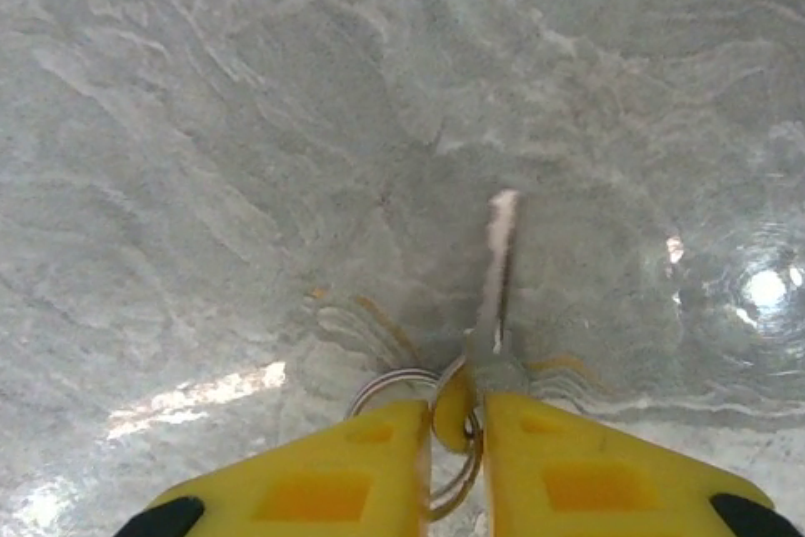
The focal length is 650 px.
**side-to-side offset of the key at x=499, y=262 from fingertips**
0.2 inches right

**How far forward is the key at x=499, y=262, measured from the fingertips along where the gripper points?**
0.5 inches

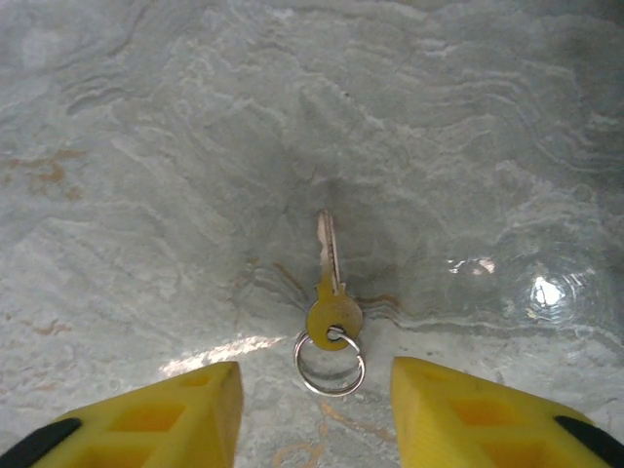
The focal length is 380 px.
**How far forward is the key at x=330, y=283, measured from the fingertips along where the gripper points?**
0.9 inches

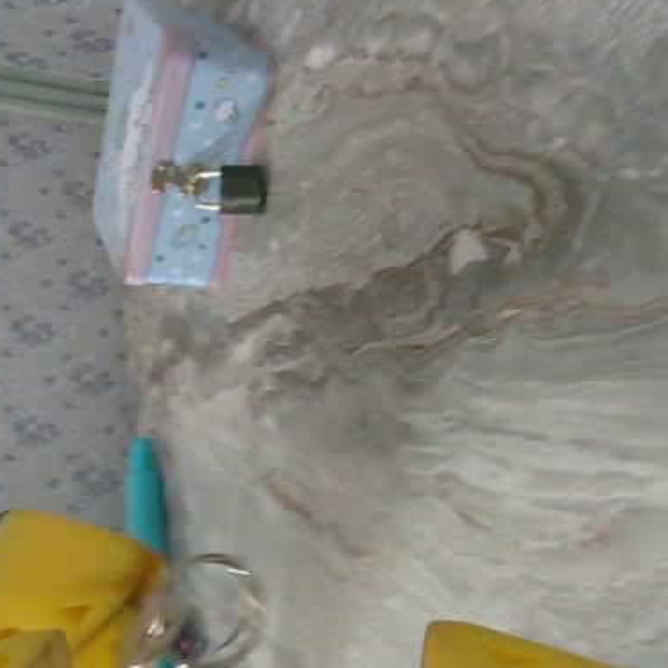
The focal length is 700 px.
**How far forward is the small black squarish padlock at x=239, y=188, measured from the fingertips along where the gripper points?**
15.9 inches

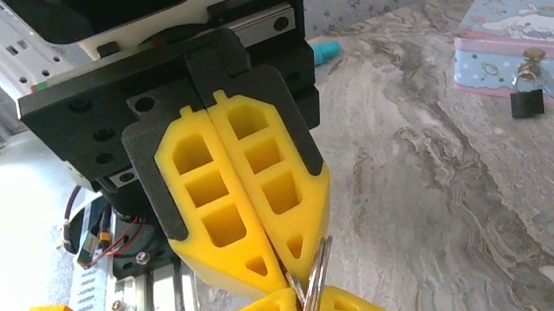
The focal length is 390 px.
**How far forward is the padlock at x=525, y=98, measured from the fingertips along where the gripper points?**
13.6 inches

